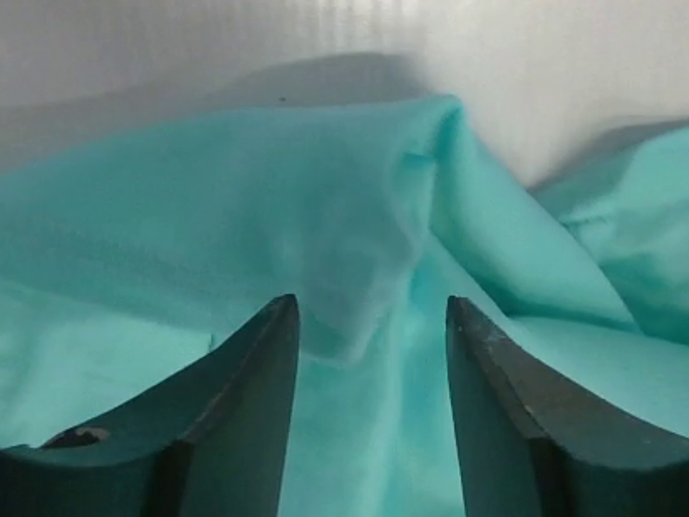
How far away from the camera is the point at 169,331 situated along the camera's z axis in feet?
0.620

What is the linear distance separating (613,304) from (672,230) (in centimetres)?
3.9

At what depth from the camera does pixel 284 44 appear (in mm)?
162

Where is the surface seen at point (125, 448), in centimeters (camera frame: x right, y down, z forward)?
(-2.2, 1.9, 6.9)

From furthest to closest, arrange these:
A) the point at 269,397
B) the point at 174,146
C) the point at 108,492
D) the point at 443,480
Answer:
the point at 443,480
the point at 174,146
the point at 269,397
the point at 108,492

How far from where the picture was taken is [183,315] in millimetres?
158

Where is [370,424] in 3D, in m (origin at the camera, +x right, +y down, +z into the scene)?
(0.008, 0.048, 0.192)

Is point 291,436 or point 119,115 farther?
point 291,436

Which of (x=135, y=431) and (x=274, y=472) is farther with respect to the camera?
(x=274, y=472)

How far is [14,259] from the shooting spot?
0.152 meters

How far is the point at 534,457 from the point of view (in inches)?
2.63

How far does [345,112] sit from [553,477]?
4.28 inches

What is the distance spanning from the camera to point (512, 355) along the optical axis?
0.104 m

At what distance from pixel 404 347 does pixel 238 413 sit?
0.104 metres

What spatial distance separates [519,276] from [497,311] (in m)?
0.012

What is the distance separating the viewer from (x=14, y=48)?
14.9 centimetres

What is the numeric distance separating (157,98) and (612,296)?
142mm

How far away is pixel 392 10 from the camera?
0.163 meters

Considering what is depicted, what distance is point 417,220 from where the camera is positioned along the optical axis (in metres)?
0.158

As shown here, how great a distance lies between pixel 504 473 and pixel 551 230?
0.115 metres

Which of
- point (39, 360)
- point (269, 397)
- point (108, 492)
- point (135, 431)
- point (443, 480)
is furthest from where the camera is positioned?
point (443, 480)

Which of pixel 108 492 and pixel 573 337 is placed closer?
pixel 108 492

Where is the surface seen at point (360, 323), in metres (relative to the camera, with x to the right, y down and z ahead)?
(0.004, 0.015, 0.156)
